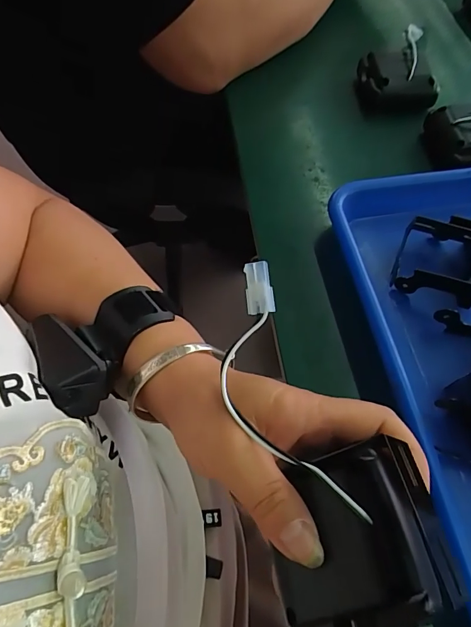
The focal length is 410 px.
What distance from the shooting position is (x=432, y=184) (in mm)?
325

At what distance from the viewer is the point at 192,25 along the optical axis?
0.355 metres

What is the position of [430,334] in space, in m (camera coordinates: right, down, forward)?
(0.142, 0.016, 0.286)

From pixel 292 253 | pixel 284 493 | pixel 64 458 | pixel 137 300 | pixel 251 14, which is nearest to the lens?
pixel 284 493

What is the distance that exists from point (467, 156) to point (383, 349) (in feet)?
0.693

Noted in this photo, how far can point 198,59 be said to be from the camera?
0.387 m

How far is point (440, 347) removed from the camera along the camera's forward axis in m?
0.278

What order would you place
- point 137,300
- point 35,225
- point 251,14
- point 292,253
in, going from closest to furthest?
1. point 137,300
2. point 35,225
3. point 292,253
4. point 251,14

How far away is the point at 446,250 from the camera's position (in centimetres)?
32.5

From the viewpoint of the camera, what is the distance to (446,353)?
0.274 m

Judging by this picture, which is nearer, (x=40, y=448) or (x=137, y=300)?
(x=40, y=448)

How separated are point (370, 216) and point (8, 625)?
0.330 metres

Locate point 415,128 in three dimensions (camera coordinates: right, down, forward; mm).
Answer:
(176, -179, 391)

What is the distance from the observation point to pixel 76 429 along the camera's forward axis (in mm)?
206

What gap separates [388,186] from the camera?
0.322 metres

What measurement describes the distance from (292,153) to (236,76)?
0.115 m

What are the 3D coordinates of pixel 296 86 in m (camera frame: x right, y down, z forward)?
(0.064, -0.235, 0.426)

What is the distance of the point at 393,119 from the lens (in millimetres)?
394

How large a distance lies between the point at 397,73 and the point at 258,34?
0.138m

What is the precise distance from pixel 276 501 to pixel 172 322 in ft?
0.396

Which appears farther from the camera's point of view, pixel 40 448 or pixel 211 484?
pixel 211 484

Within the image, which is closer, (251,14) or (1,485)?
(1,485)

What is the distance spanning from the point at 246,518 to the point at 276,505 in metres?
0.306
